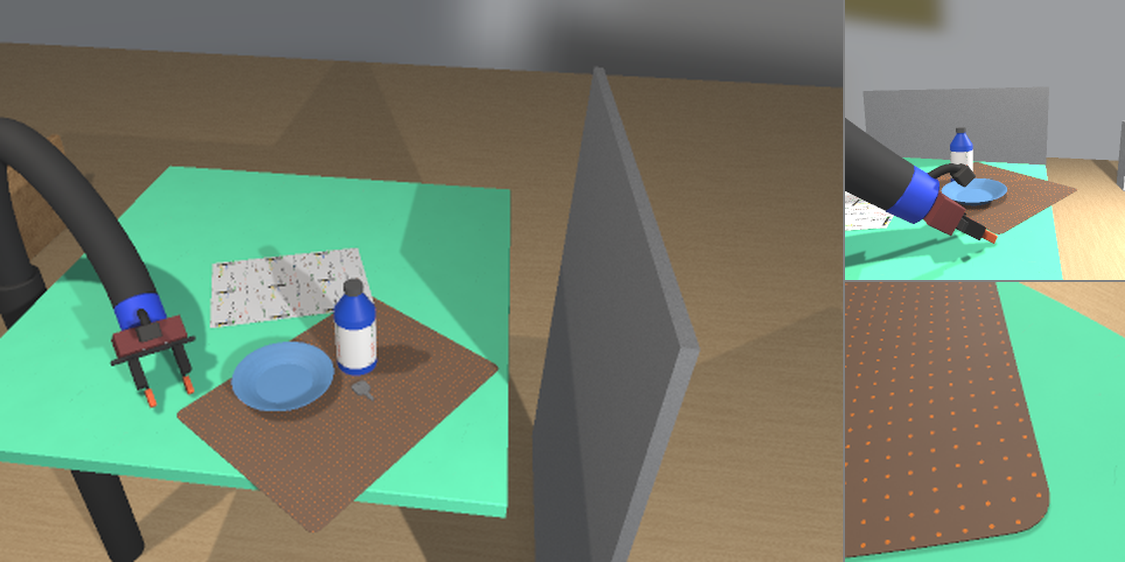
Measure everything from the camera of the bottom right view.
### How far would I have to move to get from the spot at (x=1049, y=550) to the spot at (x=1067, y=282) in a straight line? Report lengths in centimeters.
Approximately 210.3cm.

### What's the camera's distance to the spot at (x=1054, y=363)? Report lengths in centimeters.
Approximately 16.3cm.

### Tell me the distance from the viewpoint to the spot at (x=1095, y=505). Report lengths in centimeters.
Approximately 11.5cm.

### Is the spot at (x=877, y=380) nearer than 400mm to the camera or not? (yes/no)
Yes.

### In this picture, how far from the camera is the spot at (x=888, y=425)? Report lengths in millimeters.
Approximately 144mm.

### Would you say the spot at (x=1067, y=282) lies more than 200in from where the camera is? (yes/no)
No.

